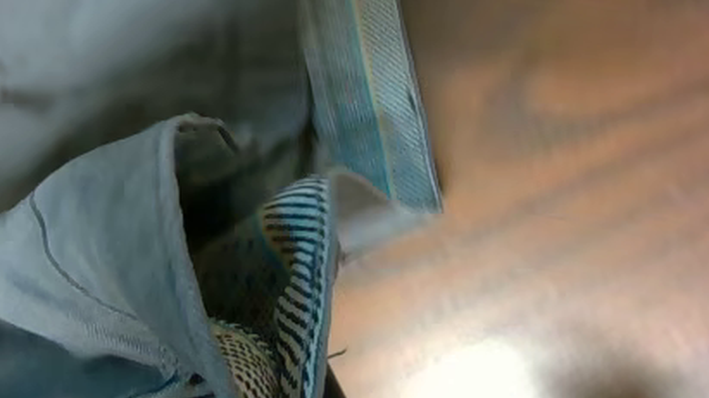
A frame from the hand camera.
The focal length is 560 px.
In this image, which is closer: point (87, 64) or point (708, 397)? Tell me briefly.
Should be point (708, 397).
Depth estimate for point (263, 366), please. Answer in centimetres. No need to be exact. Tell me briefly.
I'd say 9 cm.
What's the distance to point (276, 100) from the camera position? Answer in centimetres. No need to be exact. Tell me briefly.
It's about 27 cm away.
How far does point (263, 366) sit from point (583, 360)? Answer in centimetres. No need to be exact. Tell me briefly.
approx 19 cm
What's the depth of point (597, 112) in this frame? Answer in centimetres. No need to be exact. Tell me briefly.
The camera is 23 cm from point (597, 112).
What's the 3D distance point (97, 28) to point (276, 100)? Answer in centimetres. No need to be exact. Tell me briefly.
Looks like 12 cm.
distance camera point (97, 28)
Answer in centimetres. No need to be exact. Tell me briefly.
Around 29 cm.
